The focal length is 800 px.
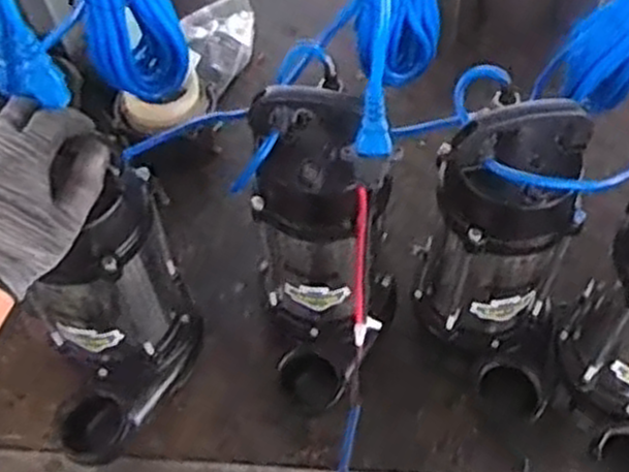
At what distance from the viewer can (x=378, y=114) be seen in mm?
570

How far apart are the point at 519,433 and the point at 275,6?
0.744 m

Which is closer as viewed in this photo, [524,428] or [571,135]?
[571,135]

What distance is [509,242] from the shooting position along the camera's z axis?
674 mm

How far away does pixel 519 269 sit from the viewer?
0.736 metres

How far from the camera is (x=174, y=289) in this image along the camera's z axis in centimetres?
84.7

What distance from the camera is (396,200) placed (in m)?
1.040

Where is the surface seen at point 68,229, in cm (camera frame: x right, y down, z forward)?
(-18.4, -0.5, 61.6)

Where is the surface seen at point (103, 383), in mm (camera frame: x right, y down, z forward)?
(-212, 148, 832)

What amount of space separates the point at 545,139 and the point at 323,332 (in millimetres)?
322

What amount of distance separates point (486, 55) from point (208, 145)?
0.468 meters

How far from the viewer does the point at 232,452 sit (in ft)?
2.927

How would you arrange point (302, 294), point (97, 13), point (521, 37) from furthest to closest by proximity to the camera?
1. point (521, 37)
2. point (302, 294)
3. point (97, 13)

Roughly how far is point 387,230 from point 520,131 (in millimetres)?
375

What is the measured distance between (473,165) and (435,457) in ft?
1.256

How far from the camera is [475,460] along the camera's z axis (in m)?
0.887

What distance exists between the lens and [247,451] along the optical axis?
34.98 inches

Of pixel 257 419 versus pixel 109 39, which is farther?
pixel 257 419

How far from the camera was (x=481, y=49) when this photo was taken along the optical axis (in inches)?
48.01

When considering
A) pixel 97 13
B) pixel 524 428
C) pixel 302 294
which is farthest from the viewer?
pixel 524 428

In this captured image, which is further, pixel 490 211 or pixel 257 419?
pixel 257 419

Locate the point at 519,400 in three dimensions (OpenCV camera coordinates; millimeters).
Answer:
(228, 182, 892)

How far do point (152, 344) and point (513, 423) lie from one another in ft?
1.326
